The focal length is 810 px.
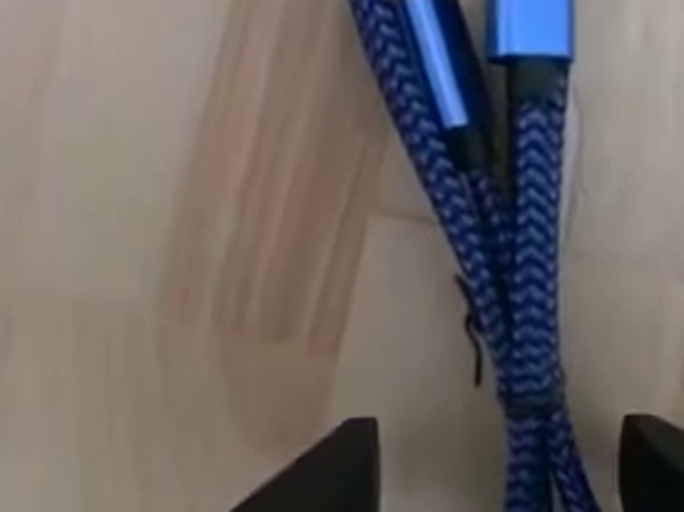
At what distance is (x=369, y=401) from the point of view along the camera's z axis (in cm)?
11.1

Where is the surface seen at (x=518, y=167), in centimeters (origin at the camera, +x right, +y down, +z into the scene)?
(2.2, -1.1, 10.0)

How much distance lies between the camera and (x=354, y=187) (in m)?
0.111

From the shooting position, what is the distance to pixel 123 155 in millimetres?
115

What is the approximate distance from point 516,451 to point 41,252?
7.1cm

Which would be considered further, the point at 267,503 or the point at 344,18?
the point at 344,18

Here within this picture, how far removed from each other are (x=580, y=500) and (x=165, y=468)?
0.058 m

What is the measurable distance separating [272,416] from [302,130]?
1.57 inches

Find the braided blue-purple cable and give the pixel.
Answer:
(506, 232)

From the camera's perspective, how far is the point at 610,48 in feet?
0.350

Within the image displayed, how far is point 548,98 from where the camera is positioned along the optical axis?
0.327 feet

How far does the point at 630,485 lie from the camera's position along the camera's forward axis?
0.313ft

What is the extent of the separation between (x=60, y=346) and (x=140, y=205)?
0.076ft

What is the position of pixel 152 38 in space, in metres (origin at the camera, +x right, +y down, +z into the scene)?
(-0.025, -0.029, 0.114)

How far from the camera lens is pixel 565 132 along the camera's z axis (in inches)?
4.24

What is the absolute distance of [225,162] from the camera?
113 mm

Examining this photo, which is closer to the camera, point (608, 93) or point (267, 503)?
point (267, 503)
